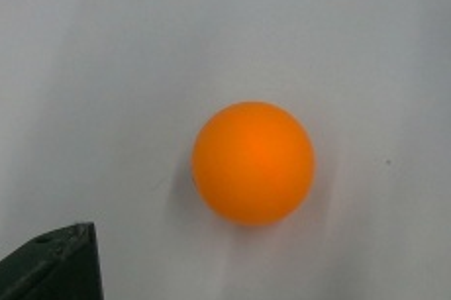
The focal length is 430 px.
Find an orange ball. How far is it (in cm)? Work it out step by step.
Pixel: (251, 151)
Opposite edges: (253, 102), (253, 224)
Size in the image = 224 − 102 = 122 px
Physical size ≈ 3.8 cm
Depth = focal length × physical size / size in the image = 430 × 3.8 / 122 = 13.4 cm
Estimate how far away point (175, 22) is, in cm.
17.8
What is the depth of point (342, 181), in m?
0.16
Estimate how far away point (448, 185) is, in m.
0.16
